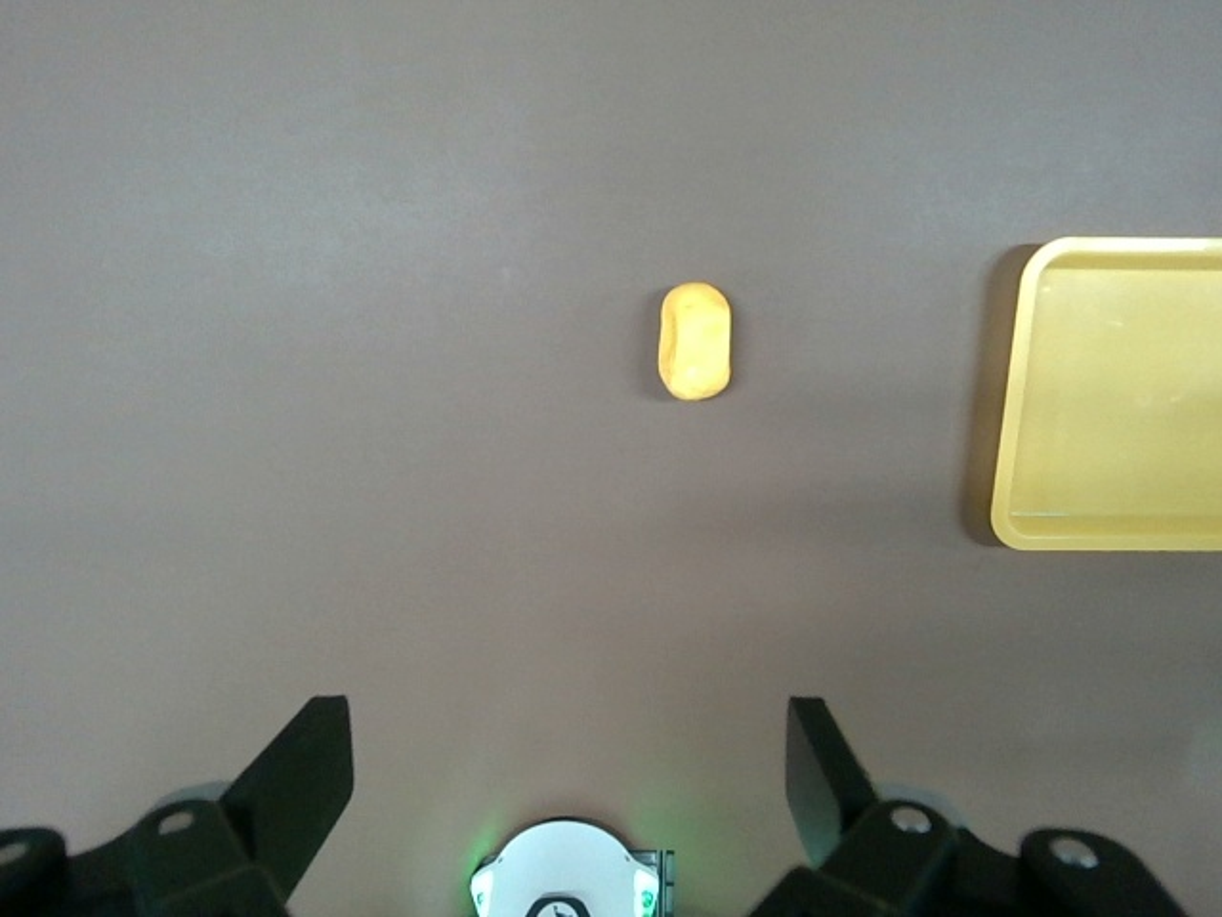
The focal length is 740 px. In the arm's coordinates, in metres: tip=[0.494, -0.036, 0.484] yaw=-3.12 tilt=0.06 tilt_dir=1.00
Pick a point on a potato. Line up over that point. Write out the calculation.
Potato: pixel (694, 341)
Spot straight below the gripper: (624, 461)
Gap right in the image ≈ 0.057 m
Gap up in the image ≈ 0.101 m
Image right, in the arm's axes = (cos(yaw), sin(yaw)) = (cos(-3.12), sin(-3.12)) = (-1.000, -0.022)
Image up, in the arm's axes = (-sin(yaw), cos(yaw)) = (0.022, -1.000)
Move = gap right · image right + gap up · image up = 0.057 · (-1.000, -0.022) + 0.101 · (0.022, -1.000) = (-0.055, -0.102) m
Target = tip + move = (0.494, -0.036) + (-0.055, -0.102) = (0.439, -0.138) m
Length of the move = √((-0.055)² + (-0.102)²) = 0.116 m
Already lined up (within 0.02 m)? 0.116 ≥ 0.02, so no
